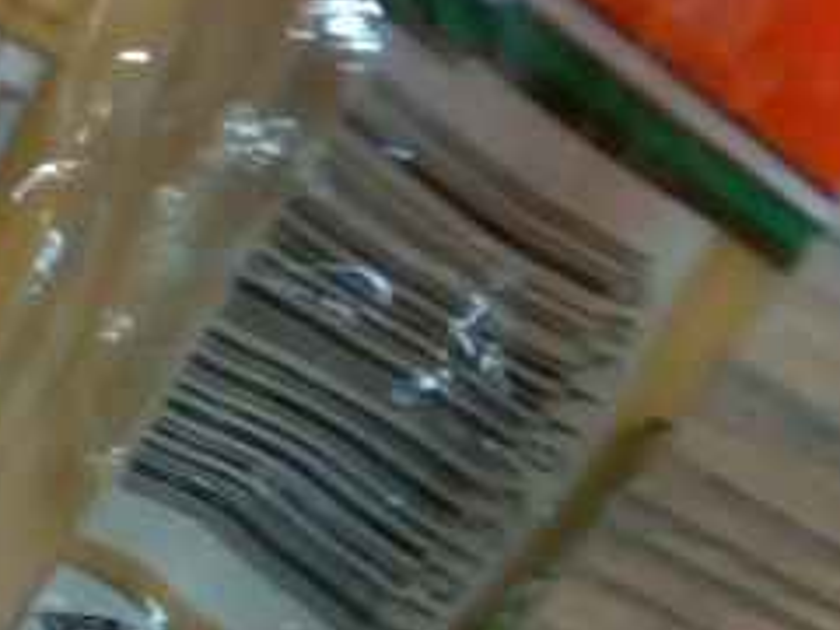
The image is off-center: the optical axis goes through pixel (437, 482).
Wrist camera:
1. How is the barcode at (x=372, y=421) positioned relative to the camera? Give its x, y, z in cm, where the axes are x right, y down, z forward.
(-0.6, -0.5, 9.7)
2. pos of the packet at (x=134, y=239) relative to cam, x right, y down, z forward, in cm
(-2.5, -2.0, 9.4)
